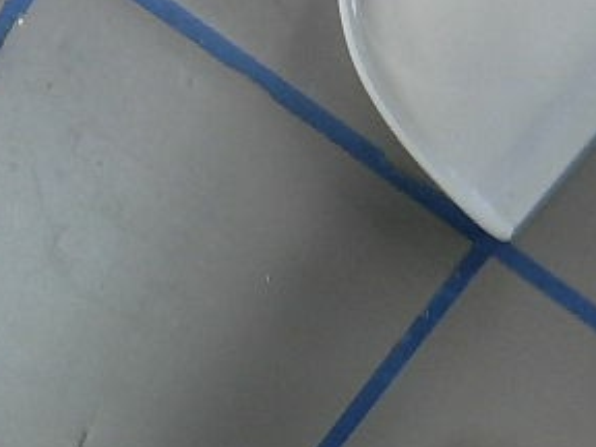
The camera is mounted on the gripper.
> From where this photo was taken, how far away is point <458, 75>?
~18.0 in.
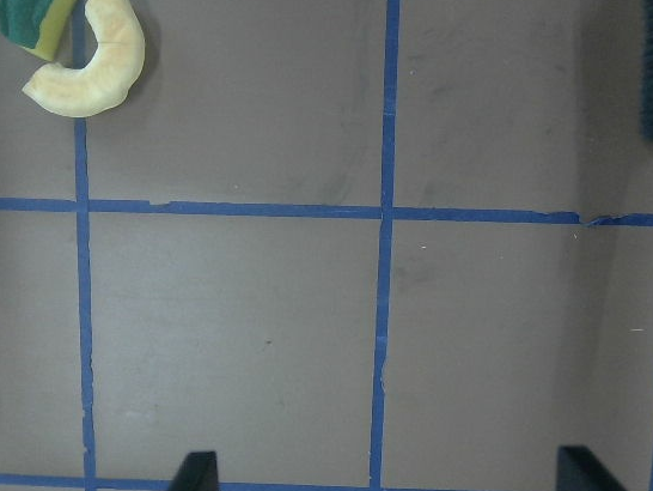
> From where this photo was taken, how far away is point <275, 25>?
~17.0 in.
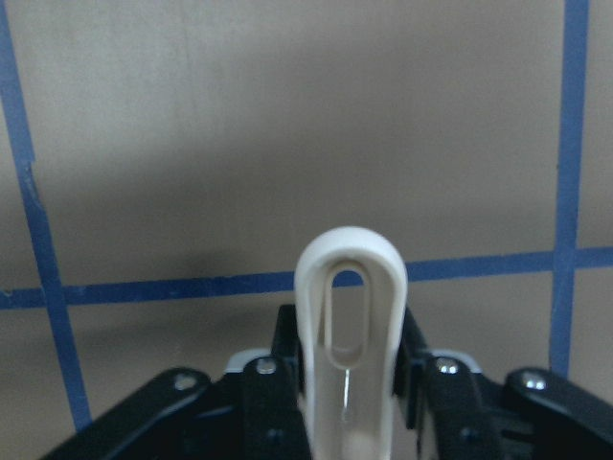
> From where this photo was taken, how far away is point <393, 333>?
~5.3 in.
